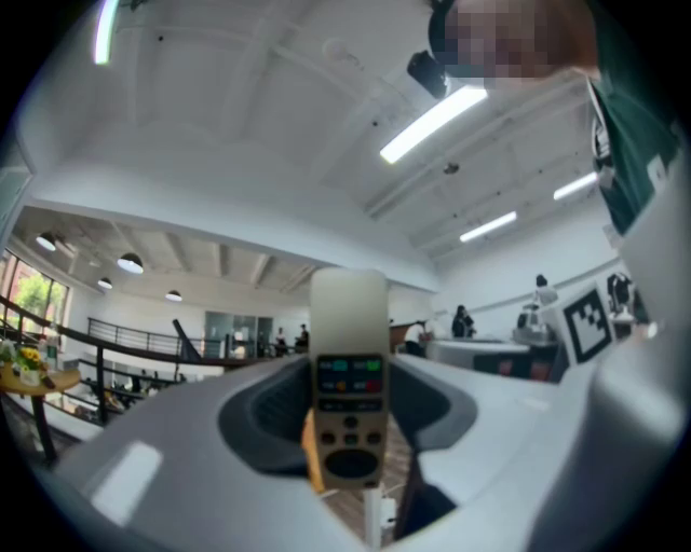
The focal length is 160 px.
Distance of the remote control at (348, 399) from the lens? 0.09 m
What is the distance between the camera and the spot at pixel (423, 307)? 4.67 m
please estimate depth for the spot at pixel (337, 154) 2.12 m
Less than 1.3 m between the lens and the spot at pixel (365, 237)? nope
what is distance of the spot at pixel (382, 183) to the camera 2.64 m
